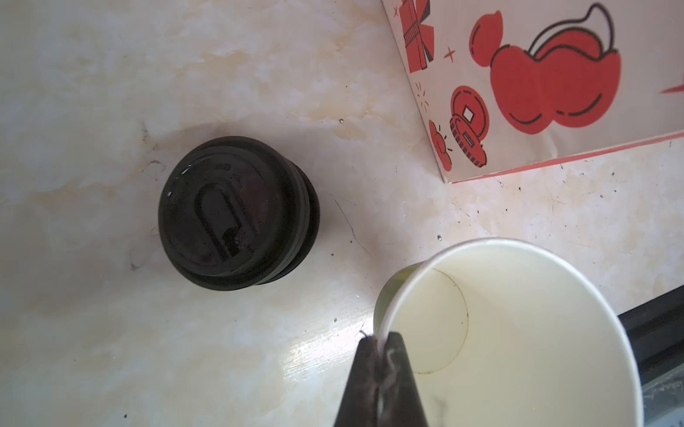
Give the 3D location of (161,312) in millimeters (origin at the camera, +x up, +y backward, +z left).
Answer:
(-65, -234, 128)

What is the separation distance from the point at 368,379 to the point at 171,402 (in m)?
0.221

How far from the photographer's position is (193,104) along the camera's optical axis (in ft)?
0.770

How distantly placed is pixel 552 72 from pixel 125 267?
11.27 inches

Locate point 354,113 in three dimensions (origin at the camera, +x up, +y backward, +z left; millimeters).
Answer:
(80, -242, -12)

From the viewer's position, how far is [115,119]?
0.761 ft

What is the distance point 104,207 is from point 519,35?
0.283m

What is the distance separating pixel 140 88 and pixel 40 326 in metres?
0.167

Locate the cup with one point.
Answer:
(519, 346)

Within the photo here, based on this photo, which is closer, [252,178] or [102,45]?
[252,178]

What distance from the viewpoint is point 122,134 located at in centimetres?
23.2

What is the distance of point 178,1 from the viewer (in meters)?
0.234

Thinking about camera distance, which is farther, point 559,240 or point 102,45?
point 559,240

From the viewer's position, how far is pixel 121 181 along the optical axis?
23.2 centimetres

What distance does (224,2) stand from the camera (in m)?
0.236

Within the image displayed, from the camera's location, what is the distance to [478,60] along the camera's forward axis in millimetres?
150

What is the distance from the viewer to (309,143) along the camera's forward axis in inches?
9.44
